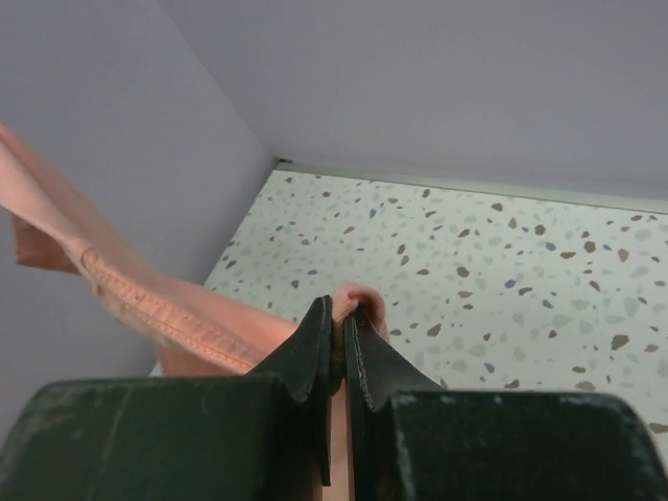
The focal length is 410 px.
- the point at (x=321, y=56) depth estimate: 617 millimetres.
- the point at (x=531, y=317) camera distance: 553 millimetres.
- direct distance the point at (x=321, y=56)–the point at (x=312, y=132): 195 millimetres.
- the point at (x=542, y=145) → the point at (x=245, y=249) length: 566 millimetres.
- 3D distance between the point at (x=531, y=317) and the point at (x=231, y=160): 658 millimetres.
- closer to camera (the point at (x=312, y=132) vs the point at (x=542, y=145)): The point at (x=542, y=145).
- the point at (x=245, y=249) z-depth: 840 millimetres.
